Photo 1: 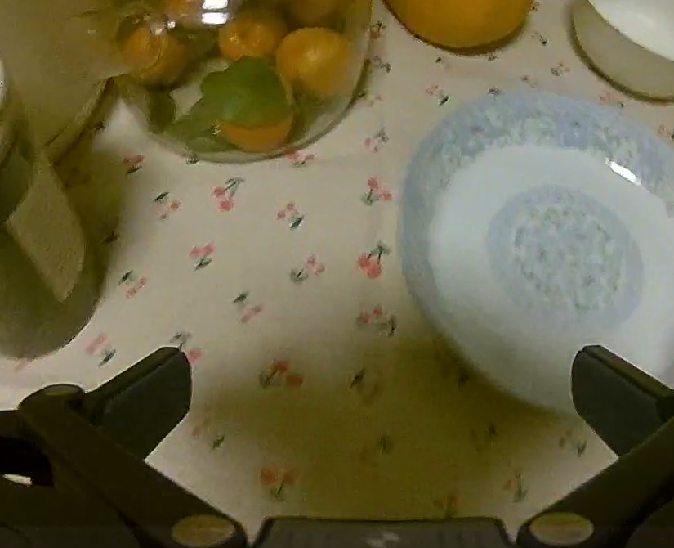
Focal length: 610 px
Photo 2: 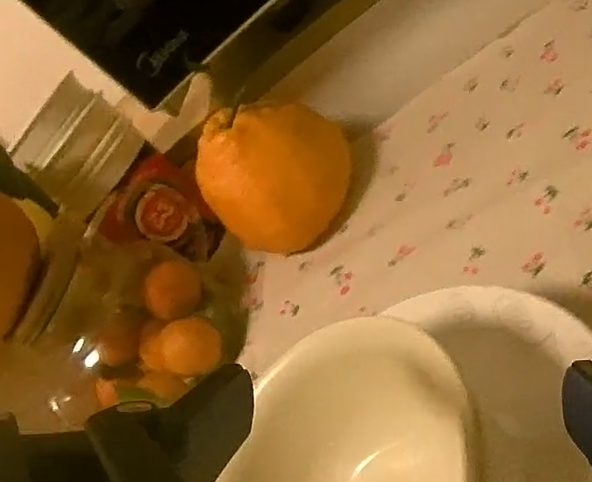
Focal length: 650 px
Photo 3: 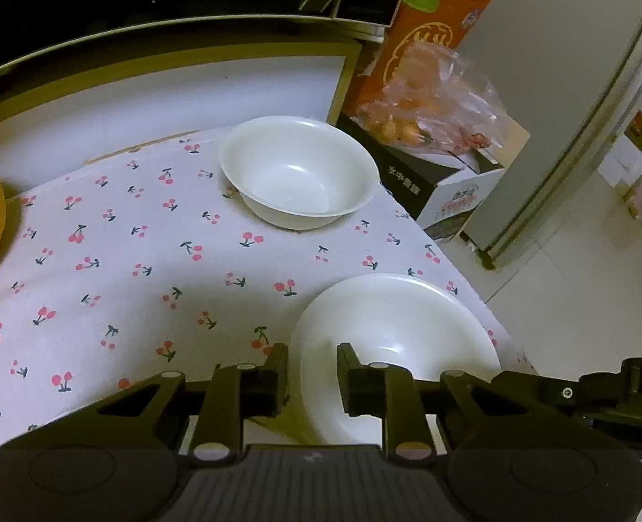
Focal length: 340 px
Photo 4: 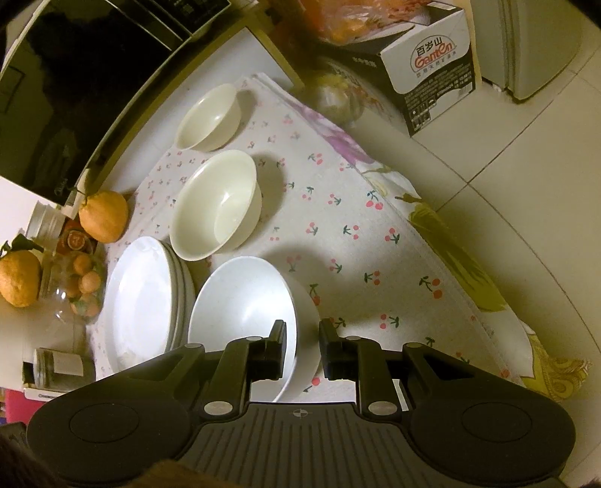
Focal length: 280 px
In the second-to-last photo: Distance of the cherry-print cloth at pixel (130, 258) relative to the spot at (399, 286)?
It comes to 17.1 centimeters.
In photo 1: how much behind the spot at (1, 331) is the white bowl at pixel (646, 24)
Around 14.4 centimeters, I think.
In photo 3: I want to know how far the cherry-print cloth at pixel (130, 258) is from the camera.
Its depth is about 19.7 centimeters.
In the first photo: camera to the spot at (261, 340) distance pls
I'd estimate 25.1 centimeters.
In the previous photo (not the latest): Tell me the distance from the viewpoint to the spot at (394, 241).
Close to 26.2 centimeters.
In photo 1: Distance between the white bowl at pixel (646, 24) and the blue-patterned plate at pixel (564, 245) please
It comes to 21.0 centimeters.
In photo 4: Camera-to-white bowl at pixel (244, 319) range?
Estimated at 20.2 centimeters.
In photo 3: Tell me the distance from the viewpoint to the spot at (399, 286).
The depth is 19.7 centimeters.
